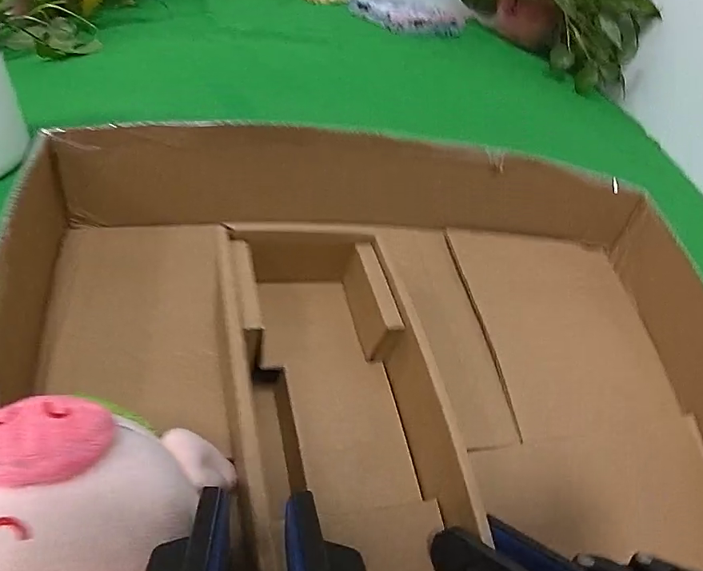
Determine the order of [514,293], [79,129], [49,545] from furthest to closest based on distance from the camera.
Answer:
[514,293]
[79,129]
[49,545]

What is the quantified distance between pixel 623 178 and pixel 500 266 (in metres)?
0.399

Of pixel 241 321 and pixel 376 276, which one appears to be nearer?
pixel 241 321

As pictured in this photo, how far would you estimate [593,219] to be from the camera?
0.398m

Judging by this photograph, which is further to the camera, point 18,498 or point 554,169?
point 554,169

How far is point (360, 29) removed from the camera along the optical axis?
0.772m

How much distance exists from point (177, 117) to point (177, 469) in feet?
1.358

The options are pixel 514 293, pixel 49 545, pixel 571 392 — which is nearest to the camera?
pixel 49 545

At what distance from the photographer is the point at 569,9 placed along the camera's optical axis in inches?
31.46

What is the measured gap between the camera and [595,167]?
1.980 feet

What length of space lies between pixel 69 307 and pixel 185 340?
7.6cm

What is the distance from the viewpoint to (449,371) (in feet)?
0.942

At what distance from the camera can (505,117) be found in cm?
62.3

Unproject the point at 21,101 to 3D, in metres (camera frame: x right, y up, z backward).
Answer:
(-0.364, 0.237, -0.455)

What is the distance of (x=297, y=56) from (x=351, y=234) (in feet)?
1.480

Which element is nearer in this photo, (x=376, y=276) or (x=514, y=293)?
(x=376, y=276)

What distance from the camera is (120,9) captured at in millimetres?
736

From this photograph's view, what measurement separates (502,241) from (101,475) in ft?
1.134

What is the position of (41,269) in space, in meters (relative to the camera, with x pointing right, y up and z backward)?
(-0.173, 0.016, -0.241)

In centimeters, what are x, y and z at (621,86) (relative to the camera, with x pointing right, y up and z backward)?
(59.8, 45.0, -90.1)

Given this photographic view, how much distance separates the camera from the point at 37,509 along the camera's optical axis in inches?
3.68

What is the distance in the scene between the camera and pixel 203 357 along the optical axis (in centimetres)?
25.3

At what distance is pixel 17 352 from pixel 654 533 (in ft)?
1.244
